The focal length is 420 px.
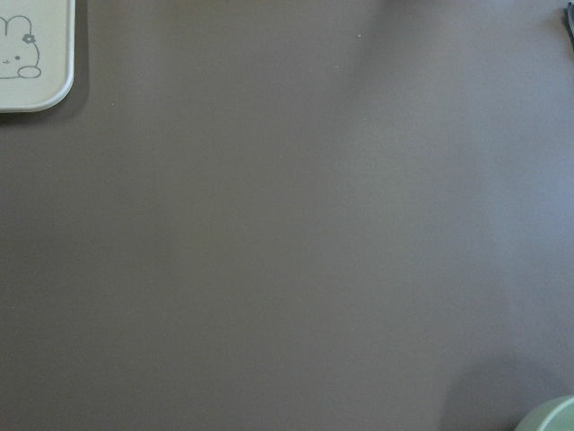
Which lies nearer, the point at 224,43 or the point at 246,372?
the point at 246,372

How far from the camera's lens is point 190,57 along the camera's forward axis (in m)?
0.383

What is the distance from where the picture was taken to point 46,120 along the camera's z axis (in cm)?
34.6

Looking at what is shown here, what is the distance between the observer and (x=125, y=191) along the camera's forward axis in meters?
0.342

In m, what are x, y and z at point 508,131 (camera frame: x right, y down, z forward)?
(0.223, -0.087, 0.419)

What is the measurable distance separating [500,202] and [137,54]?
36.3cm

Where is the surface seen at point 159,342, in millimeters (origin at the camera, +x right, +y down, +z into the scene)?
(-97, 95, 317)

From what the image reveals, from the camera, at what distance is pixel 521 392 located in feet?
1.156

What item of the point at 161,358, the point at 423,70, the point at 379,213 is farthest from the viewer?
the point at 423,70

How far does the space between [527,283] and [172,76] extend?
372mm

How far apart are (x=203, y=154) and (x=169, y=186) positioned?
4.0 cm

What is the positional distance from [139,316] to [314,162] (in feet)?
0.639

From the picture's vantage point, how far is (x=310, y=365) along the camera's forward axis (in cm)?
33.0

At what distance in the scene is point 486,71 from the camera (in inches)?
17.09

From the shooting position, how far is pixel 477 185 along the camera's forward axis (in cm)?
39.7

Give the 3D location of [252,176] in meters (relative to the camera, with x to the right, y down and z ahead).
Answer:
(-0.030, -0.036, 0.363)

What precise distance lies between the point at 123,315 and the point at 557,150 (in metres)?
0.437

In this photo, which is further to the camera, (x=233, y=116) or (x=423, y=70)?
(x=423, y=70)

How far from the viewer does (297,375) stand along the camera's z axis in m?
0.327

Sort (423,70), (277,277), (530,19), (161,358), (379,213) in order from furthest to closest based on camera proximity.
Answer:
(530,19), (423,70), (379,213), (277,277), (161,358)

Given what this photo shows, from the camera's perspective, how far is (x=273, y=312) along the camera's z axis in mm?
336

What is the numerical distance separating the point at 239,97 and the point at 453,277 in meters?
0.251

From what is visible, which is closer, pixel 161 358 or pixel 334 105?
pixel 161 358
